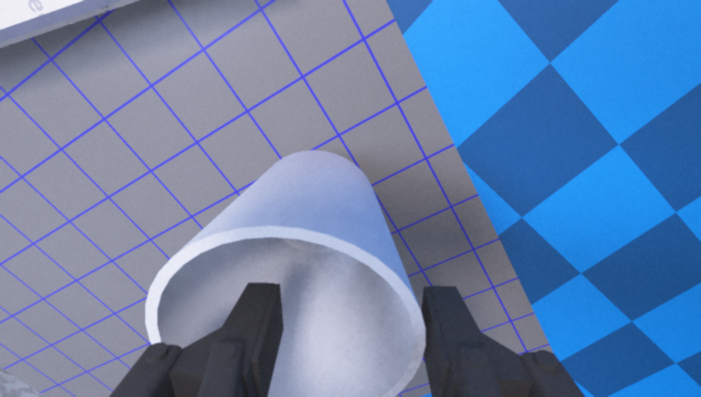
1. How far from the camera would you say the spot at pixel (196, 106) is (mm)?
148
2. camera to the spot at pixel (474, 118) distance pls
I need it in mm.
148
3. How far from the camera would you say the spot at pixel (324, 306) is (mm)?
151
